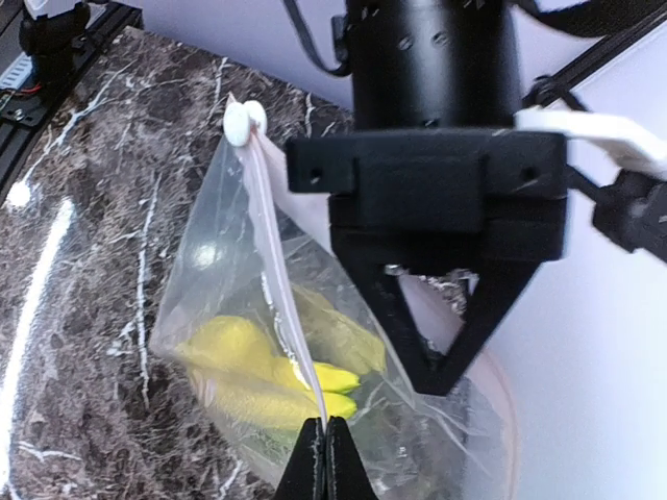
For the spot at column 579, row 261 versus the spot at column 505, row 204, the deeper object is the spot at column 579, row 261.
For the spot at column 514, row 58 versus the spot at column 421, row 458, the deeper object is the spot at column 421, row 458.
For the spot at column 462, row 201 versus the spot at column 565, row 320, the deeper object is the spot at column 565, row 320.
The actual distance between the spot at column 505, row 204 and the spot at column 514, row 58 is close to 0.051 metres.
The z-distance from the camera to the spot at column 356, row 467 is 0.067 metres.
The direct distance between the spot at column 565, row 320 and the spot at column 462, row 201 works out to 0.504 metres.
